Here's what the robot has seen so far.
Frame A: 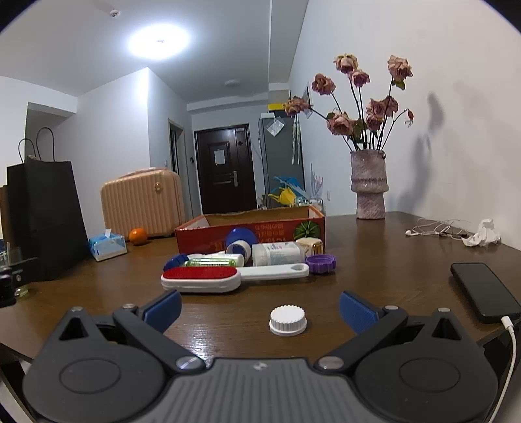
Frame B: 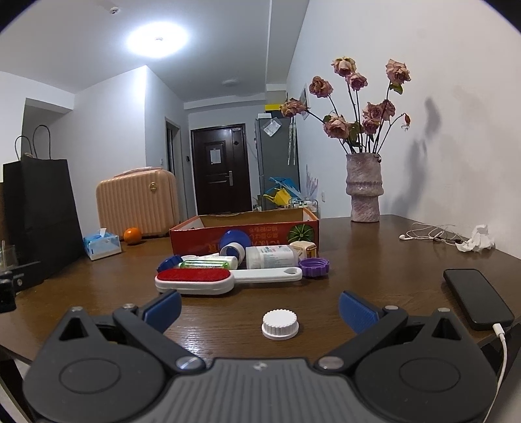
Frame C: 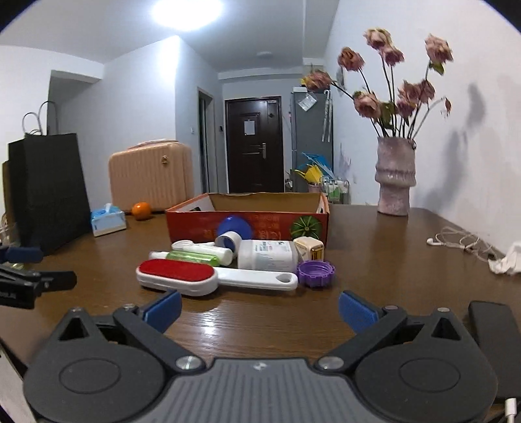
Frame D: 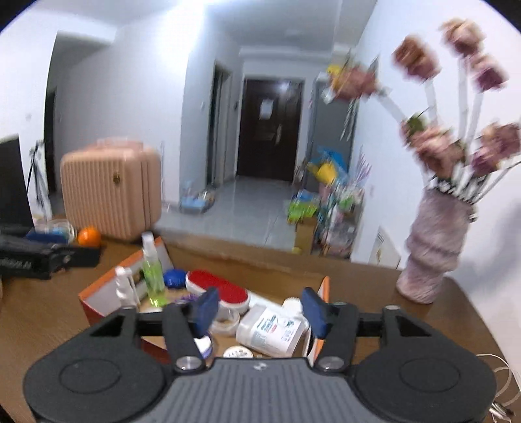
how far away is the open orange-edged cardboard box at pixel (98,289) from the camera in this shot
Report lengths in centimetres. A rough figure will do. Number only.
30
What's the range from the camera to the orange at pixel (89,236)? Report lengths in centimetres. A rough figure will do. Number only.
49
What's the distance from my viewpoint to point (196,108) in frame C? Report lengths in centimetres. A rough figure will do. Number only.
333
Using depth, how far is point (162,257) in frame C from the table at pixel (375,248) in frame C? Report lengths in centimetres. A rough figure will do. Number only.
39
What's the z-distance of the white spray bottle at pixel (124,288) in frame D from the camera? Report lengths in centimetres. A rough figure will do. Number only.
30
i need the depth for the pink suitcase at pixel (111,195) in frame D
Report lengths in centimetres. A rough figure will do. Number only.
51
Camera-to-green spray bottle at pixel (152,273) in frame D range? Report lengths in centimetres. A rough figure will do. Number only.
35
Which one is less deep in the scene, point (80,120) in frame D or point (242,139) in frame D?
point (80,120) in frame D
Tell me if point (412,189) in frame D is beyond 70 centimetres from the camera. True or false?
True.
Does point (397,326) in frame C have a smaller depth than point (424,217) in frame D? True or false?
True.
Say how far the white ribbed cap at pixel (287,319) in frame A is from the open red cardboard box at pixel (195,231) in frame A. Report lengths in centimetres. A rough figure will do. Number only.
34
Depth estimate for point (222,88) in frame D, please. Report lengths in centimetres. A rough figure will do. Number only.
346
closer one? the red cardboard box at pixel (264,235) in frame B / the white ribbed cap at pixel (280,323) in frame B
white ribbed cap
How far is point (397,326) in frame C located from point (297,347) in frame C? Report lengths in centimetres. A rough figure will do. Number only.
16
